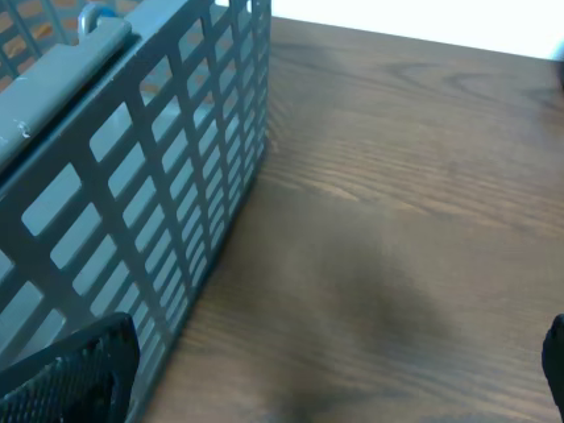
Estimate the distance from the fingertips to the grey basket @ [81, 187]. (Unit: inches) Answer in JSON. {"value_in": 4.5}
